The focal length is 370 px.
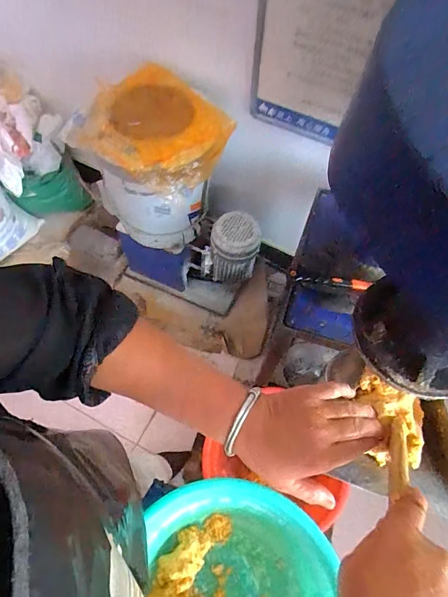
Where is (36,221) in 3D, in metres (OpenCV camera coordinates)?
(-0.850, -0.348, 1.695)

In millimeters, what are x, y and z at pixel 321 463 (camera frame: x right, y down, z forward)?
(91, 153, 347)

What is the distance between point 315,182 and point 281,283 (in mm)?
437

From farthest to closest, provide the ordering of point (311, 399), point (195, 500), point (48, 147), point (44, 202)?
1. point (44, 202)
2. point (48, 147)
3. point (195, 500)
4. point (311, 399)

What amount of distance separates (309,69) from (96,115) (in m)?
0.529

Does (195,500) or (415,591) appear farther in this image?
(195,500)

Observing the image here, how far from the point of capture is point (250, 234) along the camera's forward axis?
1209mm

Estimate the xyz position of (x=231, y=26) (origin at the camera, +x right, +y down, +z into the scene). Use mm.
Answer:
(21, -764, 1051)

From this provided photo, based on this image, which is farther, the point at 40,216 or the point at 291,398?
the point at 40,216

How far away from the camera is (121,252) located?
1.584 m

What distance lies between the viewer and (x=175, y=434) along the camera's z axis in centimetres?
127.0

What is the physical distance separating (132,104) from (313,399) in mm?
894

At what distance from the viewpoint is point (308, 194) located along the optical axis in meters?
1.298

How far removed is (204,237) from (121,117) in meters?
0.533

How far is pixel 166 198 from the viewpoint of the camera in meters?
0.964

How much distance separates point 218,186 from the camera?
1.303m

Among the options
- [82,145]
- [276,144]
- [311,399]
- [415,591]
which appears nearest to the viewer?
[415,591]

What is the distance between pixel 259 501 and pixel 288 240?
3.256 ft

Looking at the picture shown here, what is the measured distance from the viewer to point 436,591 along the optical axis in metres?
0.216

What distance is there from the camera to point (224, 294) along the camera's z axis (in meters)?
1.484

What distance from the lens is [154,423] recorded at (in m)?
1.276

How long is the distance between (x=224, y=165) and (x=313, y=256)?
21.09 inches

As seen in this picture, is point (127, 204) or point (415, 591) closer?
point (415, 591)
